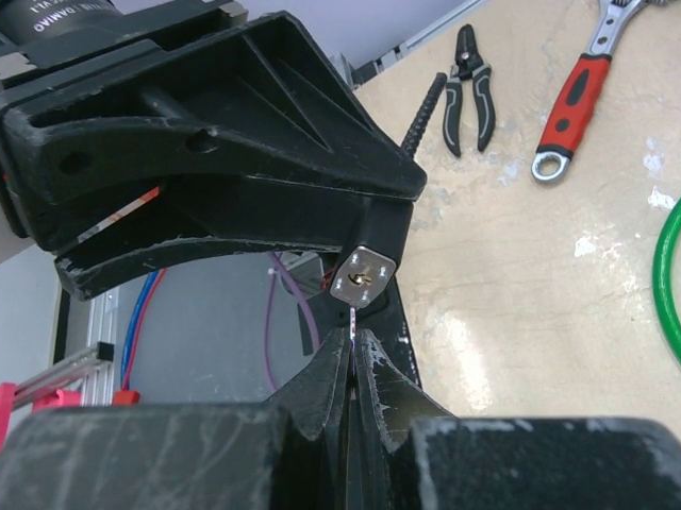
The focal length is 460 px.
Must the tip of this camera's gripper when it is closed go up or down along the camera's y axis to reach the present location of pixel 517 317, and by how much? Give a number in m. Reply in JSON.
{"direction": "down", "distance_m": 0.027}

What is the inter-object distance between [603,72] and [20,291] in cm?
286.3

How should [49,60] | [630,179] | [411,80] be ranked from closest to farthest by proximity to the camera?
[49,60], [630,179], [411,80]

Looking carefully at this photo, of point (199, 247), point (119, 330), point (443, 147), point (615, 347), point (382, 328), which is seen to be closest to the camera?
point (199, 247)

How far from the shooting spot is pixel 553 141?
1.382ft

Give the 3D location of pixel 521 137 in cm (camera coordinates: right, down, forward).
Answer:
(18.3, -11.8, 45.8)

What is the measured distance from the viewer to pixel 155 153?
129 mm

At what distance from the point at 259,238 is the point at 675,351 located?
0.32m

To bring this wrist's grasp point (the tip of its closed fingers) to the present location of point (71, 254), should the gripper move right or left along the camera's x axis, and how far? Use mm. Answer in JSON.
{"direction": "left", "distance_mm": 94}

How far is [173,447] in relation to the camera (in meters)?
0.03

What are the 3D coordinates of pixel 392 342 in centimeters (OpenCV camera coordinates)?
(5.3, 8.9, 46.6)

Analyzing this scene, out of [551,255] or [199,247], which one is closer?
[199,247]

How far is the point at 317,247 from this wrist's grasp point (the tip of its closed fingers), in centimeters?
5.2

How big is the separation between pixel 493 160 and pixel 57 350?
271.3cm

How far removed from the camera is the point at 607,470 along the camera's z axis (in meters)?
0.03

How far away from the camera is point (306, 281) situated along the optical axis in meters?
0.55

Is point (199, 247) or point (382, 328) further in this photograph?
point (382, 328)

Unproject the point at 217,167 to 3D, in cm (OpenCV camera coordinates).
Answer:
(-3.7, -2.7, 14.2)

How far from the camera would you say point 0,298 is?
2396 millimetres

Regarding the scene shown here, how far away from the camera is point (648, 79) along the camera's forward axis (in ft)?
1.32

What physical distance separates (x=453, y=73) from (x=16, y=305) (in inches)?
105.59

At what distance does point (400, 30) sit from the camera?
632 millimetres

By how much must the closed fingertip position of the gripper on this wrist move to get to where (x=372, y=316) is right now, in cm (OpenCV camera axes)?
(3.1, 3.7, 34.3)

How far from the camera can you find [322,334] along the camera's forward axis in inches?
20.19

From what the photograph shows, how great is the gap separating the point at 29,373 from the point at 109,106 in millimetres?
2766

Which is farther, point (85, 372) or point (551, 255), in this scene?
point (85, 372)

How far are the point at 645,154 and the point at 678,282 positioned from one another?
0.12 metres
